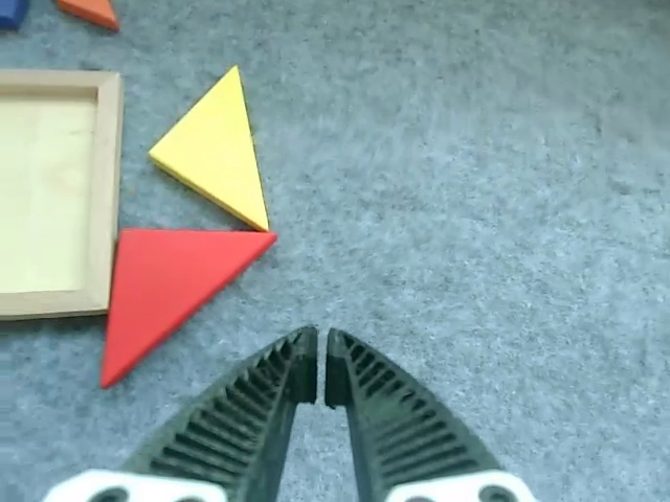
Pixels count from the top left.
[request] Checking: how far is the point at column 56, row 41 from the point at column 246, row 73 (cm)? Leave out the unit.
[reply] 10
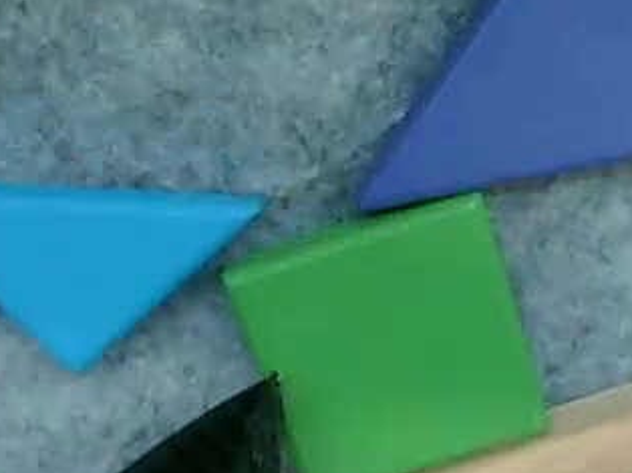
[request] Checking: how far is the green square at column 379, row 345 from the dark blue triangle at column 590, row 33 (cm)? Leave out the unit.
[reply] 5
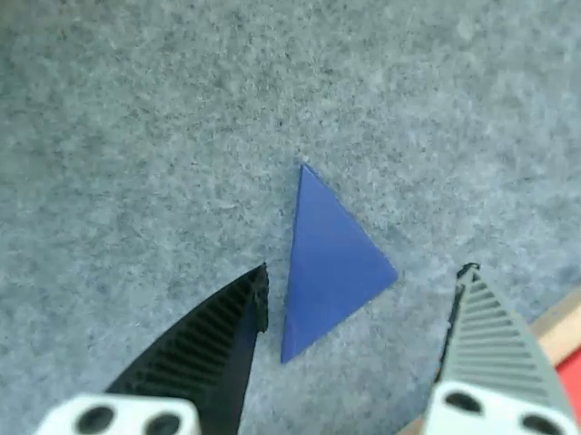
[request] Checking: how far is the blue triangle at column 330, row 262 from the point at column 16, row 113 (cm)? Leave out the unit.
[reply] 12
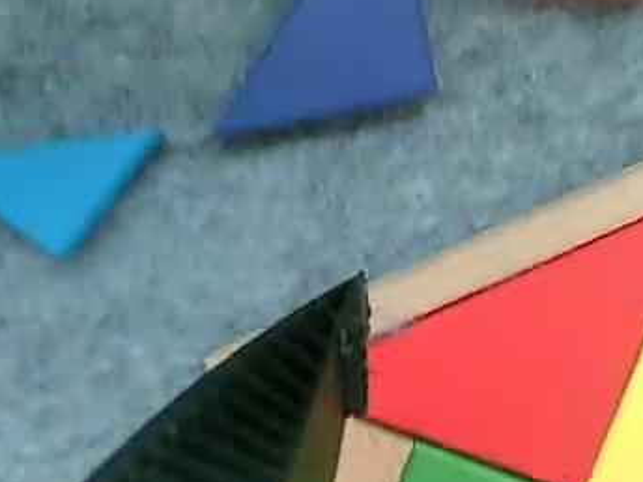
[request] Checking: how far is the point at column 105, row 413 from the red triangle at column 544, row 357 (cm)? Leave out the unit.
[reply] 10
